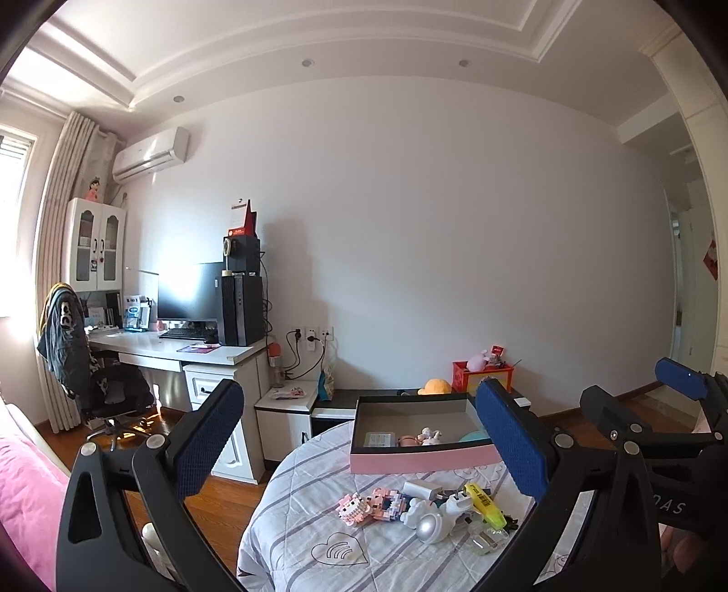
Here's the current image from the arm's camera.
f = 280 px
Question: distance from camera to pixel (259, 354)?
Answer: approx. 1.455 meters

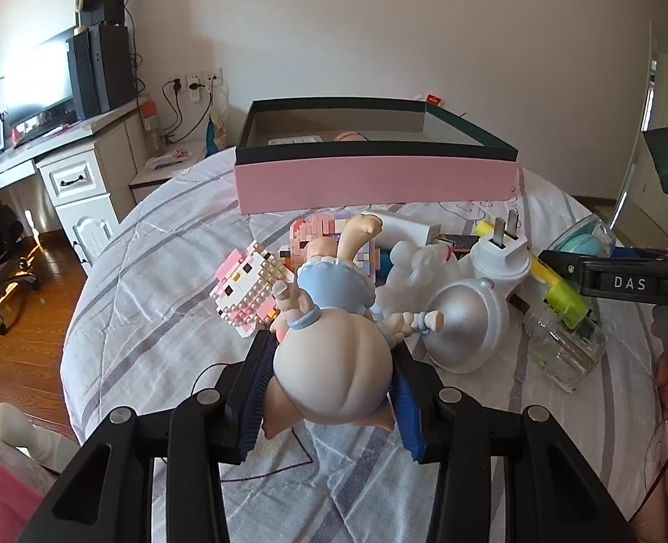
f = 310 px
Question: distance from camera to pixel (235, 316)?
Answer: approx. 0.150 meters

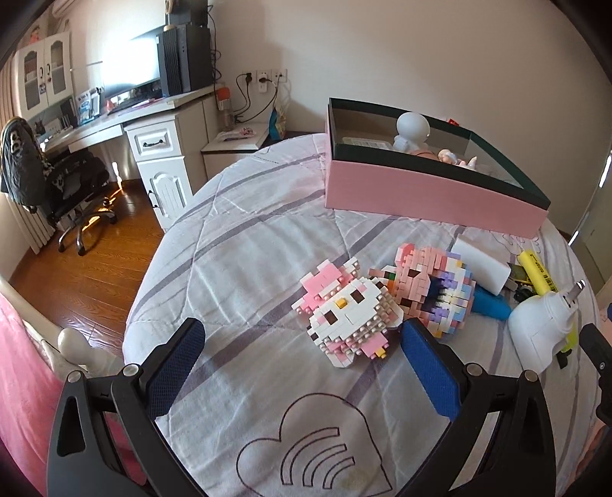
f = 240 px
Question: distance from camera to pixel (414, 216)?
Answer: approx. 0.200 meters

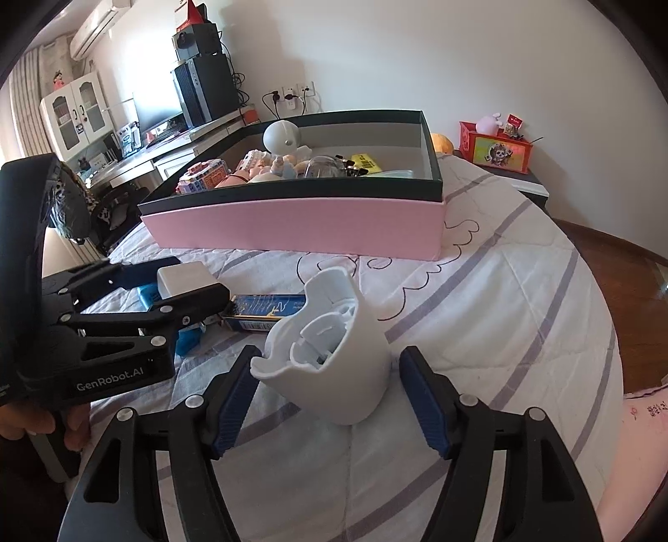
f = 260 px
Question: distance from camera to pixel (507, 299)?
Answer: approx. 0.132 meters

